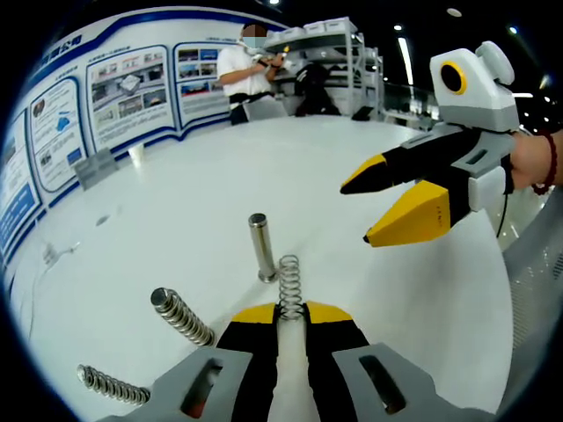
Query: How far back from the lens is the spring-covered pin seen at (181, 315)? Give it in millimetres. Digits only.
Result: 74
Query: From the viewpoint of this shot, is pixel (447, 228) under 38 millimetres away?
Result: No
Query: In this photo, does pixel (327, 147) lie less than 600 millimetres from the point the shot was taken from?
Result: Yes
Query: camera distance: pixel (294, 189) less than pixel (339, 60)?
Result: Yes
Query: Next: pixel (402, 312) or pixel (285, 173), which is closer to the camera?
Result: pixel (402, 312)
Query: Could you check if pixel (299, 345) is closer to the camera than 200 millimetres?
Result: Yes
